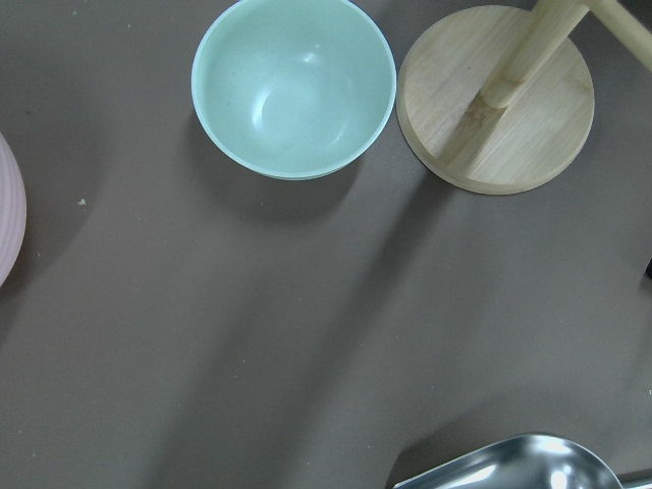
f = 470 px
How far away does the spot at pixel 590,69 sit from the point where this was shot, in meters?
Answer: 0.371 meters.
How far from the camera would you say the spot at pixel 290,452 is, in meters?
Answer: 0.326 meters.
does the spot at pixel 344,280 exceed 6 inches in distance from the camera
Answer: Yes.
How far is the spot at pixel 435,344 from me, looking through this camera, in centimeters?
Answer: 33.8 centimeters.
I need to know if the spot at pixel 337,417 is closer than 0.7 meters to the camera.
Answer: Yes.
